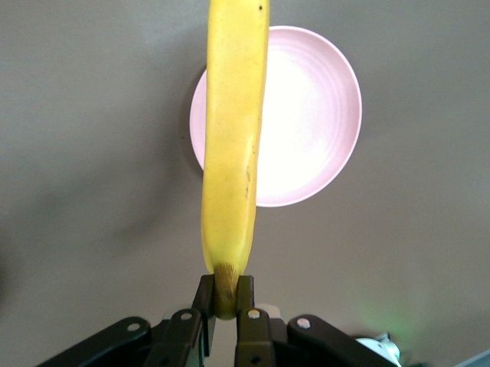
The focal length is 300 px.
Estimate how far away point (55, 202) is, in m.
0.33
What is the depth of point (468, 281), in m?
0.54
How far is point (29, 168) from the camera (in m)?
0.31
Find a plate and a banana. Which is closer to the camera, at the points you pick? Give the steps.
Plate: at (311, 111), depth ≈ 34.7 cm
Banana: at (237, 22), depth ≈ 14.8 cm
Depths: 14.8 < 34.7
Answer: banana
